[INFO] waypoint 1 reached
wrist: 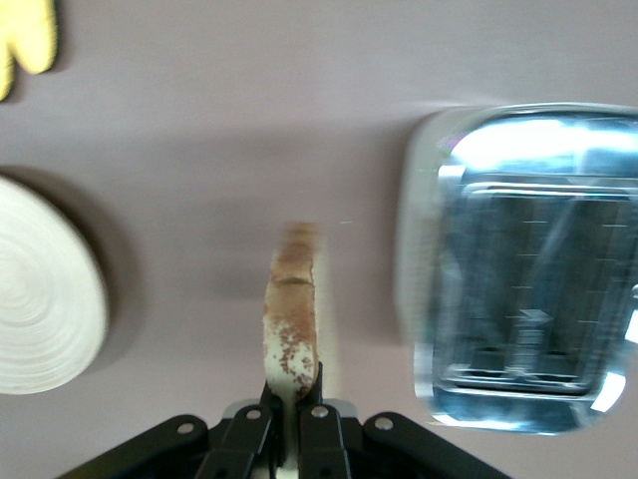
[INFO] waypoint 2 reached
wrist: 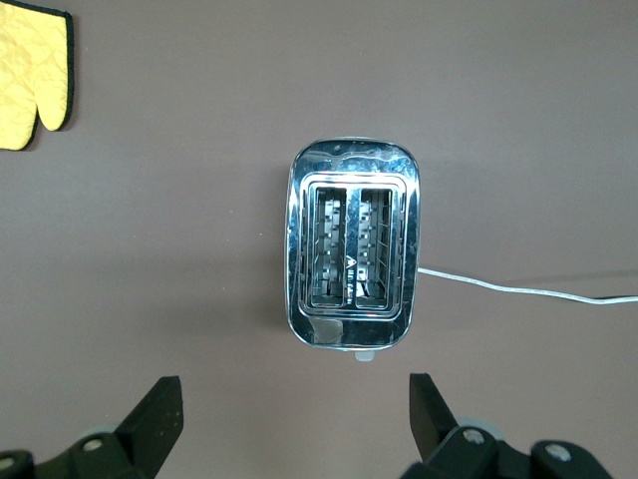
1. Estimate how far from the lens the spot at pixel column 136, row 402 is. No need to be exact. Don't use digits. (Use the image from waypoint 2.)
six hundred sixty-five millimetres
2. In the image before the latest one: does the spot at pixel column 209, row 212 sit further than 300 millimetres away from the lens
yes
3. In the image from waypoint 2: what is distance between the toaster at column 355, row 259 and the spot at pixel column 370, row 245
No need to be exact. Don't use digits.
forty millimetres
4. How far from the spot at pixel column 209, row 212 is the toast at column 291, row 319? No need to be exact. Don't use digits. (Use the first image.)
three hundred fifty-three millimetres
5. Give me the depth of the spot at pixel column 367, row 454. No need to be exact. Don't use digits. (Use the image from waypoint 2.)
six hundred sixty-four millimetres
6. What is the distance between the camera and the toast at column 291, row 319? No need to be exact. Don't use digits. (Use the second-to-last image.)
one hundred thirty-five millimetres
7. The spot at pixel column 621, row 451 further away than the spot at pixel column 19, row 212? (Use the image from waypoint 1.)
yes
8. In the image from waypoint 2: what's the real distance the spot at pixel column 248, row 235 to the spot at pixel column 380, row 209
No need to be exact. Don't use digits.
two hundred fifty-seven millimetres
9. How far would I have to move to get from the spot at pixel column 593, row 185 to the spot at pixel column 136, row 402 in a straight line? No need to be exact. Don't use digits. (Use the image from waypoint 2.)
eight hundred forty-four millimetres
